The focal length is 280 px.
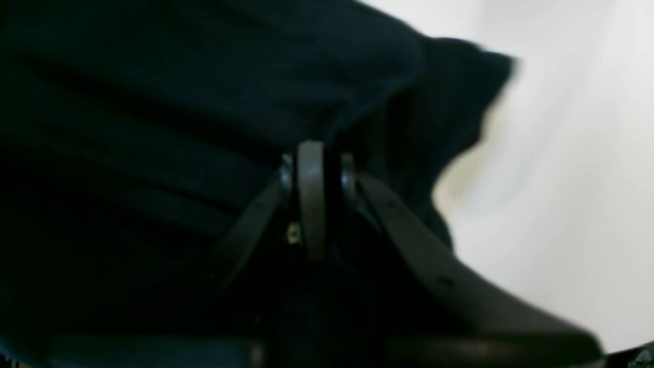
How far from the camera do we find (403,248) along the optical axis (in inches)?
2.66

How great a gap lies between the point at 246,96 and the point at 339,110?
0.150 feet

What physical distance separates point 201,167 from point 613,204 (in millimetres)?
283

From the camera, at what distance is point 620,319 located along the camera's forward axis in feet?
0.71

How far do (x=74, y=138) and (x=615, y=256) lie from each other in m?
0.35

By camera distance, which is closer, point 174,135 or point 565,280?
point 174,135

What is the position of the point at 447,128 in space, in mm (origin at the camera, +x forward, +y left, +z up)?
(150, -64, 30)

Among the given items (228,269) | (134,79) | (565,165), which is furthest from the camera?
(565,165)

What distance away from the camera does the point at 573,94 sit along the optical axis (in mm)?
189

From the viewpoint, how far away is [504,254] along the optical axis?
18.6cm

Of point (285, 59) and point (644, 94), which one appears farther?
point (644, 94)

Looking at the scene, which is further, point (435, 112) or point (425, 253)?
point (435, 112)

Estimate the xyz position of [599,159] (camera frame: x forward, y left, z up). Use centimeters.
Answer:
(19.9, -19.5, 1.8)

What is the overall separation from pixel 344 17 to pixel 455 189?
0.386 ft

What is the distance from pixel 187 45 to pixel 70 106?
0.06 meters

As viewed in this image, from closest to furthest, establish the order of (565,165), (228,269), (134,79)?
(228,269)
(134,79)
(565,165)

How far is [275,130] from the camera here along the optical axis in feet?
0.44

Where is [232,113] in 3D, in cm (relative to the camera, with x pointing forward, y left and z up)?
(13.3, 4.5, 3.4)

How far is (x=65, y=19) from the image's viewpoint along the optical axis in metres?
0.12

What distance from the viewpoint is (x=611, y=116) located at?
7.83 inches

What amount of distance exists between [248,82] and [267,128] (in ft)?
0.08

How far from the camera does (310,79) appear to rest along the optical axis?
0.14 metres

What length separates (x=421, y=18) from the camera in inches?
6.30
